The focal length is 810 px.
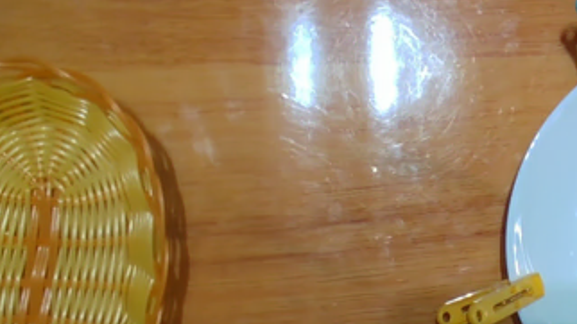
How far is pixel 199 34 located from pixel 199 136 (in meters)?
0.053

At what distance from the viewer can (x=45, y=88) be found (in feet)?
1.373

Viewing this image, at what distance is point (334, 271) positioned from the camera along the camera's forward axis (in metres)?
0.425

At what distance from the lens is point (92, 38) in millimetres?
446

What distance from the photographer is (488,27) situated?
41.7 centimetres

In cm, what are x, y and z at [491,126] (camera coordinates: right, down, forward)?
(10.6, -1.9, 41.6)

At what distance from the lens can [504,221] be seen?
413 mm

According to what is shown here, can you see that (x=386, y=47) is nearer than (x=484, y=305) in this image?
No

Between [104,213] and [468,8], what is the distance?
0.216 metres

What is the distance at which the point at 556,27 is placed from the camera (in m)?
0.412

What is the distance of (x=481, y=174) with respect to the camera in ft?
1.365

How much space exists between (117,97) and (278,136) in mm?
87

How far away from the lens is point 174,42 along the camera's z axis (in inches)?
17.31

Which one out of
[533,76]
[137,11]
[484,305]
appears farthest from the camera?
[137,11]

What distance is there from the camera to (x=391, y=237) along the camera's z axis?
1.383ft

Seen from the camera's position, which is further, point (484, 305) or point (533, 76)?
point (533, 76)

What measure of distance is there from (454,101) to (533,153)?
0.056 m

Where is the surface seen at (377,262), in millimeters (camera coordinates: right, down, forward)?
(46, 53, 422)

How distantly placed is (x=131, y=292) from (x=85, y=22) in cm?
14.3

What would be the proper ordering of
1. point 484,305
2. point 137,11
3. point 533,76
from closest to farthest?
point 484,305
point 533,76
point 137,11

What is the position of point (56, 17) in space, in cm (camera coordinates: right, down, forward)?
(-11.9, -7.5, 44.8)

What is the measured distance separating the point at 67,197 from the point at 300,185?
11.9 cm
